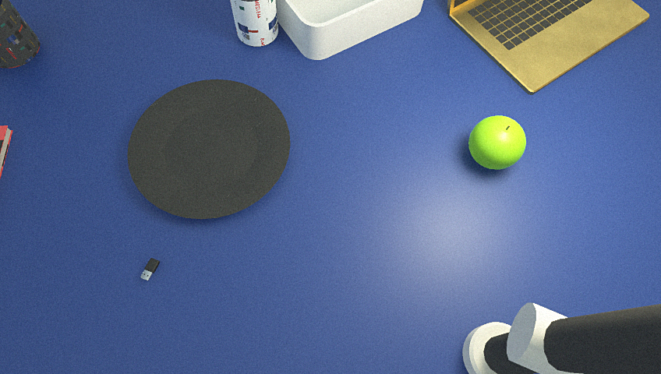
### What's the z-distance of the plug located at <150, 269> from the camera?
61 cm

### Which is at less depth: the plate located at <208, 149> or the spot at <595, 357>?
the spot at <595, 357>

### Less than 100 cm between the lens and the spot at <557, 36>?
yes

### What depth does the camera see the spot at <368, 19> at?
76 cm

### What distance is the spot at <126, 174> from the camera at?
68 cm

